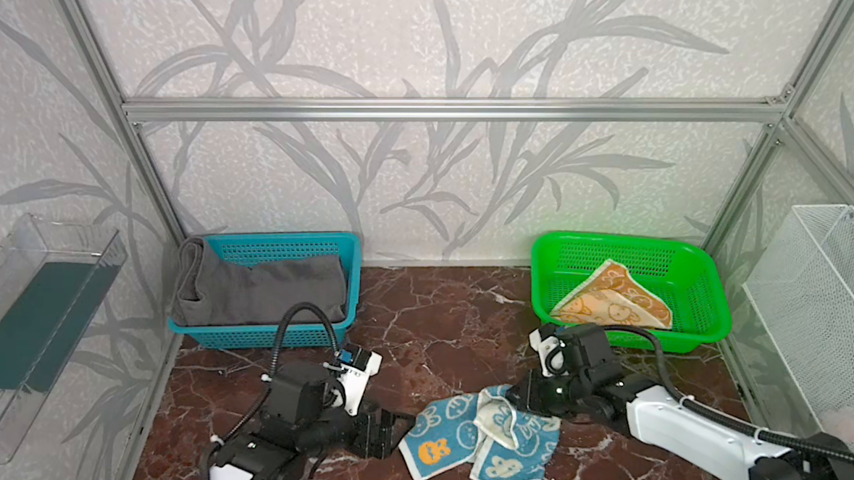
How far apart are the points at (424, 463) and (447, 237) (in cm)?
53.3
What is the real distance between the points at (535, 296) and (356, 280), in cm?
35.9
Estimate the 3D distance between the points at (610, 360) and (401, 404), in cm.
42.5
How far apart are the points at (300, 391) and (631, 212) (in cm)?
89.0
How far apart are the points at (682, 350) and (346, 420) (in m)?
0.743
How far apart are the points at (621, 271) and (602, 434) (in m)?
0.404
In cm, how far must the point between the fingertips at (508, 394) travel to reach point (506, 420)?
5.2
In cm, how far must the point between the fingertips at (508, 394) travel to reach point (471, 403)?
8.4
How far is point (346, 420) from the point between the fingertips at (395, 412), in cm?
11.4
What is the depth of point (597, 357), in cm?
71.8
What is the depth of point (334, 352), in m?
0.716
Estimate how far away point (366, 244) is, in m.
1.242
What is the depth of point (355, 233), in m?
1.214
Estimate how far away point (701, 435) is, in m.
0.555
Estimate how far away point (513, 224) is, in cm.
120.4
